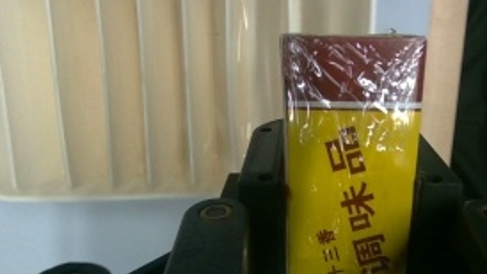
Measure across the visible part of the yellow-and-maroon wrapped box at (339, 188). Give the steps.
Real size ≈ 2.5 cm
Edge pixels: (288, 188), (415, 188)
Size in pixels = 415 - 288 = 127 px
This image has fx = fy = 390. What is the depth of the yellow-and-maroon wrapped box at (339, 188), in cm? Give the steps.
Depth = focal length · real size / size in pixels = 390 · 2.5 / 127 = 7.7 cm
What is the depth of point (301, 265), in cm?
8.0
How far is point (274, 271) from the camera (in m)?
0.082
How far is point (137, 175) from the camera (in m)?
0.242
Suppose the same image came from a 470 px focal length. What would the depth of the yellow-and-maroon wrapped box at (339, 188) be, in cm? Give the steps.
Depth = focal length · real size / size in pixels = 470 · 2.5 / 127 = 9.3 cm
